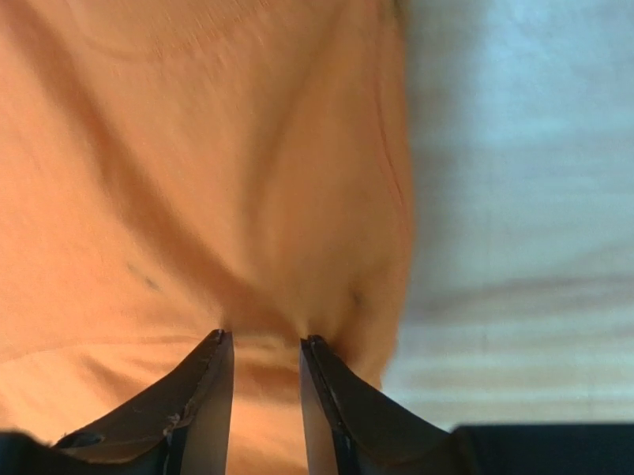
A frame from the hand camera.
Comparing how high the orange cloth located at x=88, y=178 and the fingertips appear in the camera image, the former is higher.
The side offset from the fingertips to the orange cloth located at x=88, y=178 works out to 2 inches to the left.
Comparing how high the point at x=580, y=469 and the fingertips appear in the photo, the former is lower.
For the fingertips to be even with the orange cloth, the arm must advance 1 inch.
